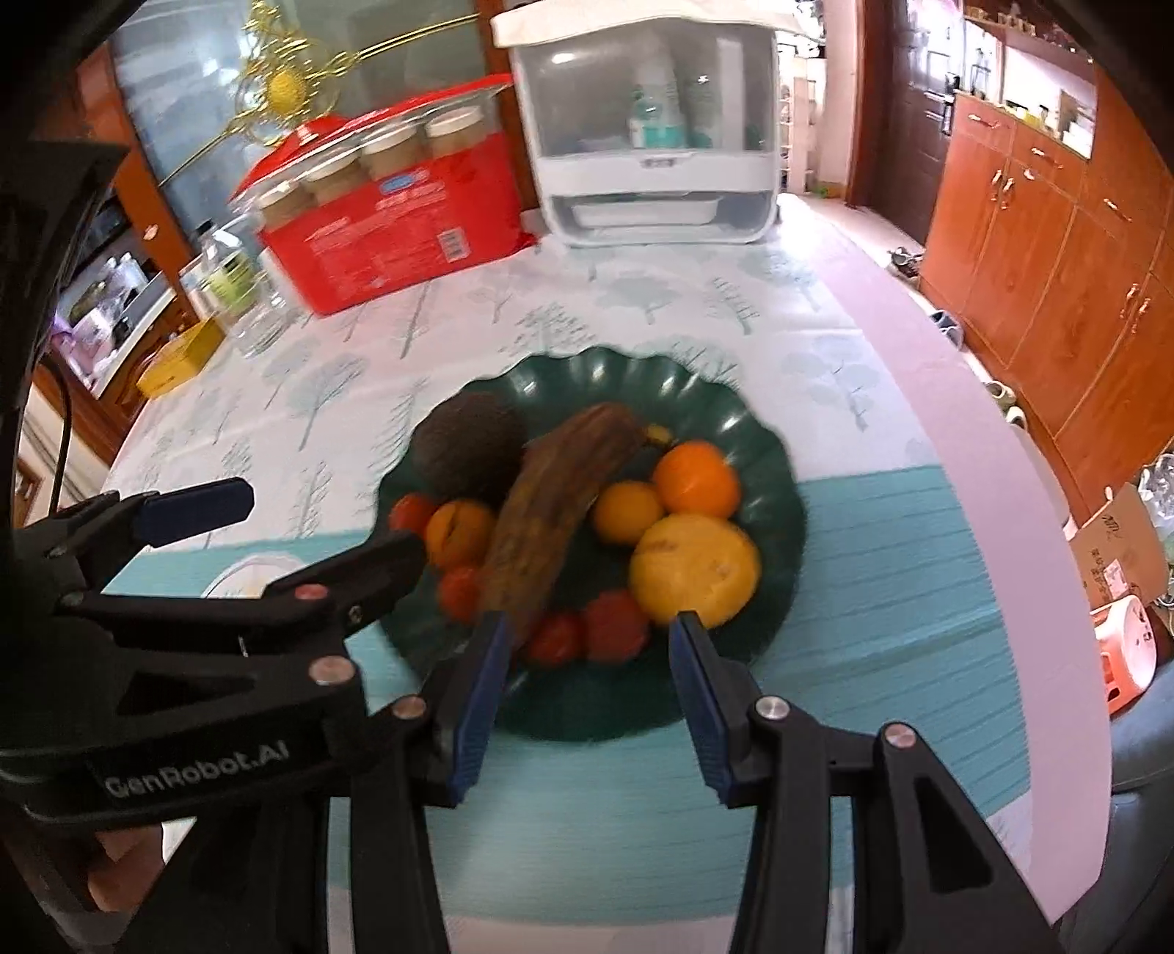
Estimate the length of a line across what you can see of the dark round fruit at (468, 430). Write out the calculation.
True size ≈ 5.8 cm
Opposite edges: (458, 497), (475, 393)
Size in pixels = √((475 - 458)² + (497 - 393)²) = 105 px
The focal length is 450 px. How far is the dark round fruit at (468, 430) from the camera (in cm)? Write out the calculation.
Depth = focal length · true size / size in pixels = 450 · 5.8 / 105 = 24.9 cm
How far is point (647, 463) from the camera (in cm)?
25.7
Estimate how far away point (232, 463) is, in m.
0.339
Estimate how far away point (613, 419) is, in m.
0.219
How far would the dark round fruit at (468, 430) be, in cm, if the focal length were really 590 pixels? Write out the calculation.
Depth = focal length · true size / size in pixels = 590 · 5.8 / 105 = 32.6 cm
